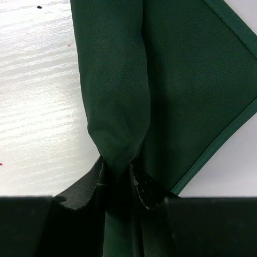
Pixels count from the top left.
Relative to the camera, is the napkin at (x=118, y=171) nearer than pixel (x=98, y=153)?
yes
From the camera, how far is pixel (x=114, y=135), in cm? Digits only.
12
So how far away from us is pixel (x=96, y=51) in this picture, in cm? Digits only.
11
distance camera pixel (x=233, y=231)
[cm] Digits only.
3
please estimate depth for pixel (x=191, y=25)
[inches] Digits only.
5
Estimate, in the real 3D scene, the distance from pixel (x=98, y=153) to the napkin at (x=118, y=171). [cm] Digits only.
3
